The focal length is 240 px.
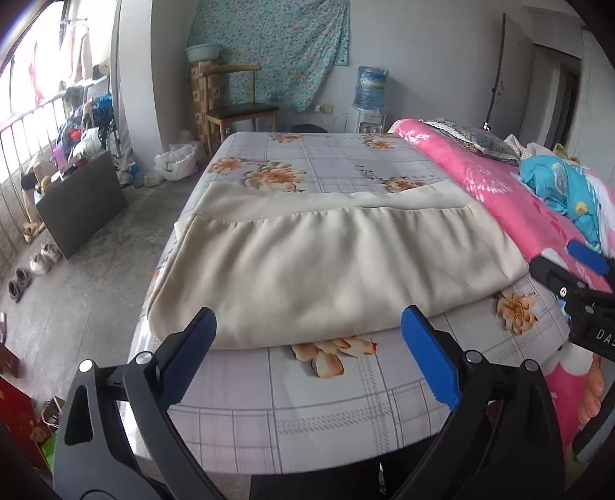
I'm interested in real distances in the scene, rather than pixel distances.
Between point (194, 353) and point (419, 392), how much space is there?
194 mm

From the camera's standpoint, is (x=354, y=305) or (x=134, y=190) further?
(x=134, y=190)

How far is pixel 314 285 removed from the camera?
0.23 metres

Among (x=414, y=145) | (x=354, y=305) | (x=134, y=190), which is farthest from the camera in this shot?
(x=134, y=190)

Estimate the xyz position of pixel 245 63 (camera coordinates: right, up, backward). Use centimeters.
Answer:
(-51.6, 146.8, -144.0)

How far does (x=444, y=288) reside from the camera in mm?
229

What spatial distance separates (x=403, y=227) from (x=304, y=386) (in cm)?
21.2

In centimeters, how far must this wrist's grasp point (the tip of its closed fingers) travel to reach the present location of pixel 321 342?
10.0

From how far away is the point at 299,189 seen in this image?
411 mm

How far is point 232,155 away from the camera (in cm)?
51.4

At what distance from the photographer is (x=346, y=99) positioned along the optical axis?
5.764 ft

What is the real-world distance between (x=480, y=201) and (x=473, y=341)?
15.11 inches

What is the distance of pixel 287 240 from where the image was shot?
0.849ft

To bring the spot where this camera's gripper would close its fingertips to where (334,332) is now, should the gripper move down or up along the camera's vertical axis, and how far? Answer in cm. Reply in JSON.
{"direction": "down", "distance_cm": 4.4}

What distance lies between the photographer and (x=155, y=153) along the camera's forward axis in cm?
132.4

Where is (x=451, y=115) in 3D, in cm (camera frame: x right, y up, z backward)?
(146.3, 133.2, -184.3)

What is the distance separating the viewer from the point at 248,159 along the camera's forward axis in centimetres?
50.2

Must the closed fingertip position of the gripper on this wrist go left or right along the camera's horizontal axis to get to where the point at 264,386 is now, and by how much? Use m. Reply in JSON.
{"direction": "left", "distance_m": 0.038}

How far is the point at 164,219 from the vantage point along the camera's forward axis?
1.07 metres

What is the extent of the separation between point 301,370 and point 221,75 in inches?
81.59

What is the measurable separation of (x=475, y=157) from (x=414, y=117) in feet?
5.41

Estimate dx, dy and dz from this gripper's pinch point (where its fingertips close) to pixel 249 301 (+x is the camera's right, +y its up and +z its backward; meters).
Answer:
(-0.056, -0.018, -0.083)

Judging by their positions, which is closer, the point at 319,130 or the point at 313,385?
the point at 313,385

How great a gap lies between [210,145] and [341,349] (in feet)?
5.72

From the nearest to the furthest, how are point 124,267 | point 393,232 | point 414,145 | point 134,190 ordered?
1. point 393,232
2. point 414,145
3. point 124,267
4. point 134,190

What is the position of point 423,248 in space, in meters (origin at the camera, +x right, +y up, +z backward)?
(0.139, -0.003, -0.266)
